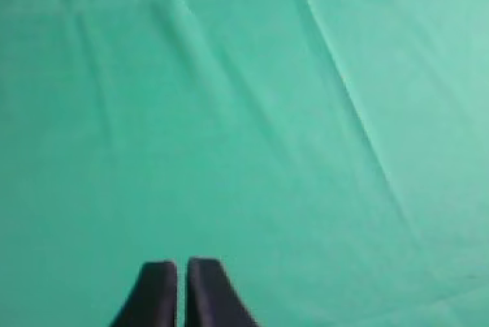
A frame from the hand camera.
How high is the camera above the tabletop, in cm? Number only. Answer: 45.7
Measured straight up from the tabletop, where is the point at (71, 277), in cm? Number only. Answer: 0.0
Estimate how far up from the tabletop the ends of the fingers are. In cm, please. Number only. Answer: 33.8
